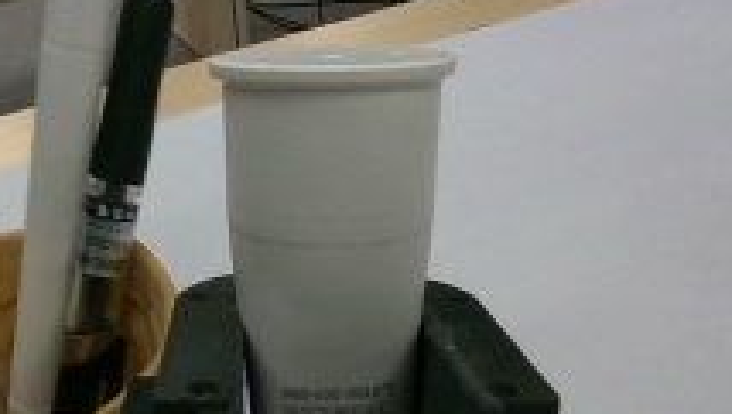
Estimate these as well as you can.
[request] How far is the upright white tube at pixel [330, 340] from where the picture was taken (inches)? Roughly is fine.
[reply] 3
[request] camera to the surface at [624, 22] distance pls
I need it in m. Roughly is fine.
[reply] 0.45
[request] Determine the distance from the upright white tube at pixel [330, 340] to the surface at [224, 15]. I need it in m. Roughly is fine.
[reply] 1.79
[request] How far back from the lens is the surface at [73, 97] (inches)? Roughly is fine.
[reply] 6
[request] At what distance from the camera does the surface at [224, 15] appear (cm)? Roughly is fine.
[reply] 178
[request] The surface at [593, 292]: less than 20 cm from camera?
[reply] no
